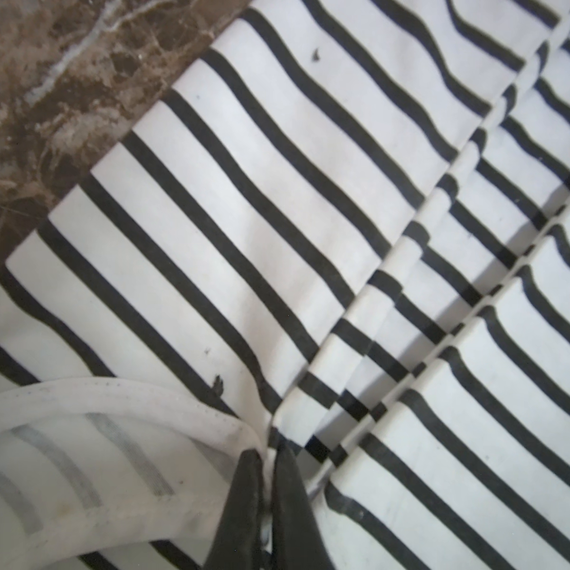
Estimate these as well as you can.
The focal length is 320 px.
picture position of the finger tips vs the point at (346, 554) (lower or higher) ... higher
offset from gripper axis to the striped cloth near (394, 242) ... right by 4 centimetres; up by 5 centimetres
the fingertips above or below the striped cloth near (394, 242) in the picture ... below
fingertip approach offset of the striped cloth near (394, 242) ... 3 centimetres
